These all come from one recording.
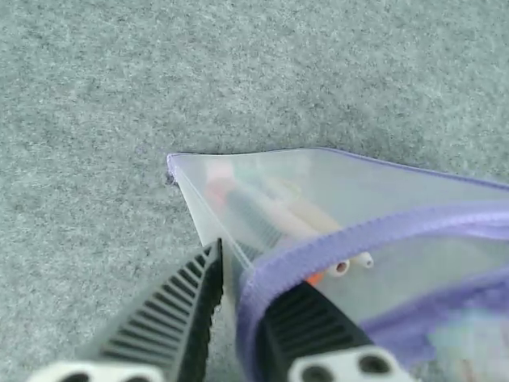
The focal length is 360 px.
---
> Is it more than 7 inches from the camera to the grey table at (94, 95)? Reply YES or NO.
YES
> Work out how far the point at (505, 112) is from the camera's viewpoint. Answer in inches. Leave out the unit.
13.9
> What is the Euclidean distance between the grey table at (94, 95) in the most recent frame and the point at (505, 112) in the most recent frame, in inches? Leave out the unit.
14.7
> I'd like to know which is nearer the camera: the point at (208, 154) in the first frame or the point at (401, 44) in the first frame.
point at (208, 154) in the first frame
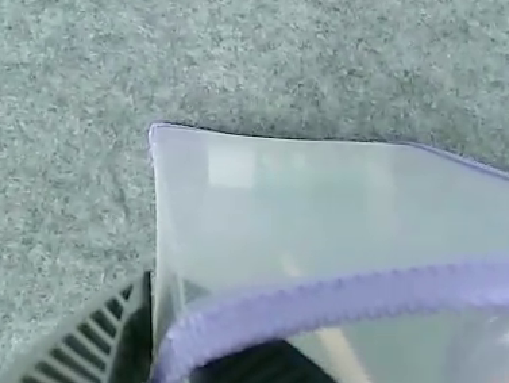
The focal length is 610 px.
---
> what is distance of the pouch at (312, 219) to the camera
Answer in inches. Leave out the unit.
11.1
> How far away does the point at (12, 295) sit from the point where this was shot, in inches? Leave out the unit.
10.5
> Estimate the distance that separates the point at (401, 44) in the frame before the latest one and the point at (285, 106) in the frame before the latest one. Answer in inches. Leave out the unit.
5.1
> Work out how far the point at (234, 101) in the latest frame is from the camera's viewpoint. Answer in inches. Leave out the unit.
11.9
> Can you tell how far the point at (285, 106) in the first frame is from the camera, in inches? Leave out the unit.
12.2
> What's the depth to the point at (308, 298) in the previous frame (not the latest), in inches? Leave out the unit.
4.1
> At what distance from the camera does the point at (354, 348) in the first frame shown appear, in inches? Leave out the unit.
3.2
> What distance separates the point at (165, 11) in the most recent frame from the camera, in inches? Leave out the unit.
11.9
